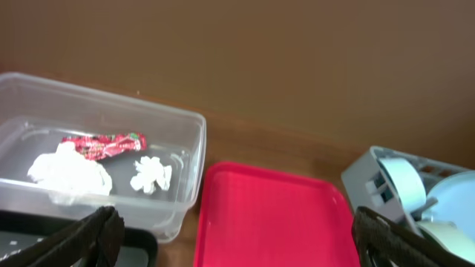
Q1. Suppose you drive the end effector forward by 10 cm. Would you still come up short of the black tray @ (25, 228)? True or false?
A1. True

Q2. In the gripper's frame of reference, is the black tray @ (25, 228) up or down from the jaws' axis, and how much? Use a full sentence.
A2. The TCP, moving up or down in the gripper's own frame to center on the black tray @ (25, 228), needs to go 170 mm down.

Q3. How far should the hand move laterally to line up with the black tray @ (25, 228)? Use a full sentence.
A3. Measured left/right from the fingertips, the black tray @ (25, 228) sits 271 mm left.

